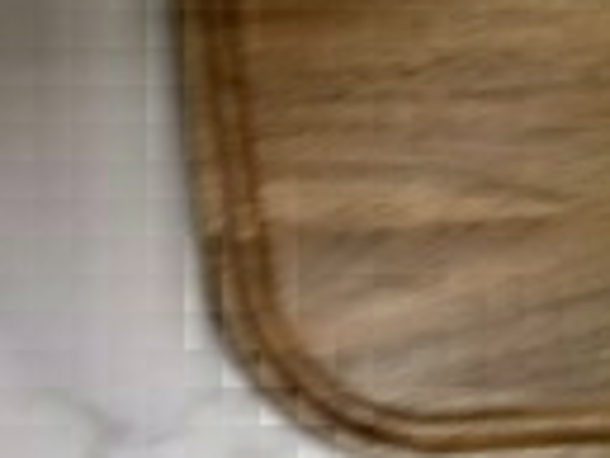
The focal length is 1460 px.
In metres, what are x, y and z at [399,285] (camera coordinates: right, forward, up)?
(0.024, 0.370, -0.014)

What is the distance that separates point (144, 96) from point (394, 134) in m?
0.066

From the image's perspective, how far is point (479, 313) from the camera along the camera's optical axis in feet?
1.218

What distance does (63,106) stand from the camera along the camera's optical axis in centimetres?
38.1

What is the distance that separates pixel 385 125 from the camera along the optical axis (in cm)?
37.2

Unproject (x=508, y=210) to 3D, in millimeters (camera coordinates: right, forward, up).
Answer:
(50, 373, 5)

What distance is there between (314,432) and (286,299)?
0.034m

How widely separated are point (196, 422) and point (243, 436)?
0.042 feet

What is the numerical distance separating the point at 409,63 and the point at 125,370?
0.354ft

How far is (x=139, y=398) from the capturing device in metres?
0.380

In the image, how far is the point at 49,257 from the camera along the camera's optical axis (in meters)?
0.380

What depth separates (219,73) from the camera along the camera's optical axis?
14.60 inches

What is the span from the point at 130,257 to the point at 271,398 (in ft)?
0.173

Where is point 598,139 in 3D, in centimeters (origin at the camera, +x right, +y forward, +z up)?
(7.3, 37.5, 2.2)

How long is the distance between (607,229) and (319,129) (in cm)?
7.6

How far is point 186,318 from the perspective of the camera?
0.381 metres

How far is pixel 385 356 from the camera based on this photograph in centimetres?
36.9

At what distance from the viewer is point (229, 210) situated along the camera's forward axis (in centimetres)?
36.8
